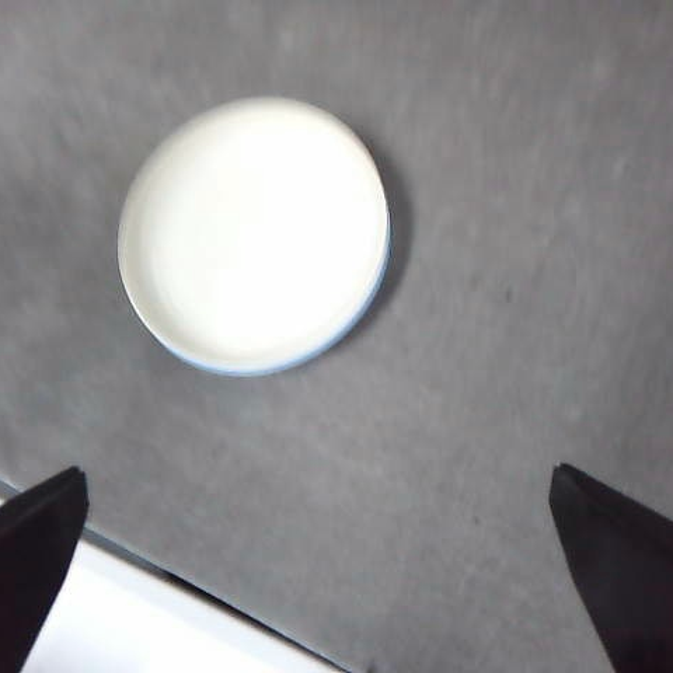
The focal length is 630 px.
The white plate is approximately 206 millimeters in width.
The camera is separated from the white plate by 481 millimeters.
